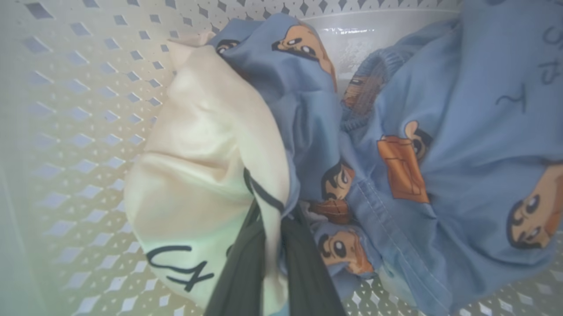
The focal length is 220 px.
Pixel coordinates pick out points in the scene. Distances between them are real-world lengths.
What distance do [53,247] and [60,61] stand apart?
8.2cm

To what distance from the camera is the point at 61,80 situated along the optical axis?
0.089 metres

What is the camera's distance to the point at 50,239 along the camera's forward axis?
0.298 feet

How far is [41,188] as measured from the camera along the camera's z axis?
0.090 m

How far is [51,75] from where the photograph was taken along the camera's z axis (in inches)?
3.33

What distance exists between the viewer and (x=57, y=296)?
89 millimetres

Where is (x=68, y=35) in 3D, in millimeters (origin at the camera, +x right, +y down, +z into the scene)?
(-87, -48, 83)

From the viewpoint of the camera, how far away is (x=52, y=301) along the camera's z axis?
0.087 meters

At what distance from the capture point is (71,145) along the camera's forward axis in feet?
0.334

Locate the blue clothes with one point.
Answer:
(439, 144)

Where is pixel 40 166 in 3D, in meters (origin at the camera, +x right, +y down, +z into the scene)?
(-0.105, 0.006, 0.090)

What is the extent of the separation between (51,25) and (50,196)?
7.3 cm

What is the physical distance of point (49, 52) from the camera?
8.1cm
